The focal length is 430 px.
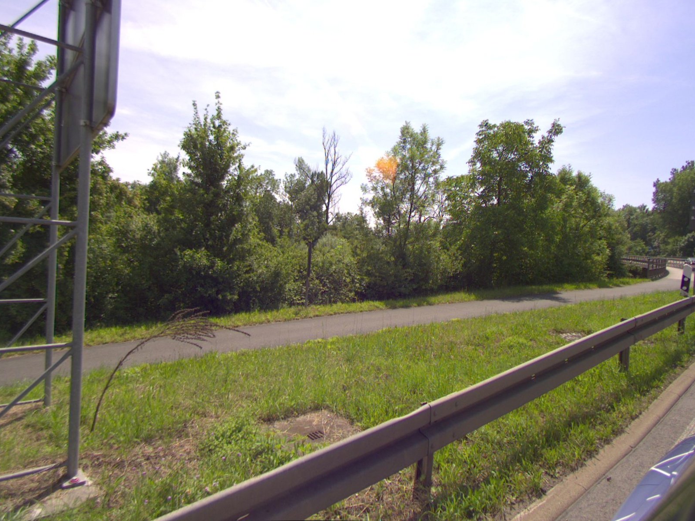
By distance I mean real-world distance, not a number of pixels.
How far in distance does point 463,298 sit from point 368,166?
6.31 meters

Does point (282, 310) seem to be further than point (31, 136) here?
Yes

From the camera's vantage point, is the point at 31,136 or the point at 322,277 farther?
the point at 322,277

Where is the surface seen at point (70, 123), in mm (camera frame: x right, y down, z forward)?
(-2597, -1233, 3863)

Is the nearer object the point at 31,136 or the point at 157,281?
the point at 31,136

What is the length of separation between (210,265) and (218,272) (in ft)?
1.03

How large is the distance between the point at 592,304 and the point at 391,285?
5.80 metres

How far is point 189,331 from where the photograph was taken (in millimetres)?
9179

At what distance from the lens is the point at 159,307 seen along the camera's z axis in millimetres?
11255

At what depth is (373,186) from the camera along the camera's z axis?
17.7m

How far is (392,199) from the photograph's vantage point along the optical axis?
1620cm

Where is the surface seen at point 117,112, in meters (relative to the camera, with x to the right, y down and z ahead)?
(-1.25, -0.77, 2.25)

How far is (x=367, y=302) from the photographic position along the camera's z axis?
43.1 ft

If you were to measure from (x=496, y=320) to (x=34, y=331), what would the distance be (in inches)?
384

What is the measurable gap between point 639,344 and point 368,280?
26.3 feet

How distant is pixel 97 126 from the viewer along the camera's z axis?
266 centimetres

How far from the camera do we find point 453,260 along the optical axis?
53.8 feet

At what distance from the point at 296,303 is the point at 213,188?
400 centimetres

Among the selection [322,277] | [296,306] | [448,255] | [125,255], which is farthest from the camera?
[448,255]

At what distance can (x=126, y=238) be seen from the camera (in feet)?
32.9

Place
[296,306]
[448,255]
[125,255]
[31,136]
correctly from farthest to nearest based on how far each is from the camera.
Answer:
[448,255] > [296,306] > [125,255] > [31,136]

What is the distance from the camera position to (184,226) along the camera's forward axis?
12.2 metres

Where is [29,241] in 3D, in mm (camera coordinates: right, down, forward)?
(-6846, -388, 8843)
